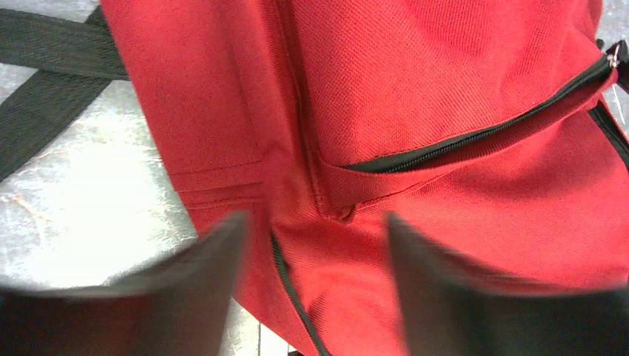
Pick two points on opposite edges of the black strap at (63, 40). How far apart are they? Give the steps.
Real span: about 2.6 cm
Edges: (59, 71), (67, 21)
Span in the image = sqrt((67 - 59)^2 + (71 - 21)^2) = 51 px
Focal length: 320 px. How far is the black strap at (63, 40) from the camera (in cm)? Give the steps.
Depth = focal length * real span / span in the image = 320 * 2.6 / 51 = 16.3 cm
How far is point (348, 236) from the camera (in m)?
0.166
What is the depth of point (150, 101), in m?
0.159
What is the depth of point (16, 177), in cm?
16.4
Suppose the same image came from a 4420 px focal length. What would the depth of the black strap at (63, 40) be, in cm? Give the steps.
Depth = focal length * real span / span in the image = 4420 * 2.6 / 51 = 225.3 cm
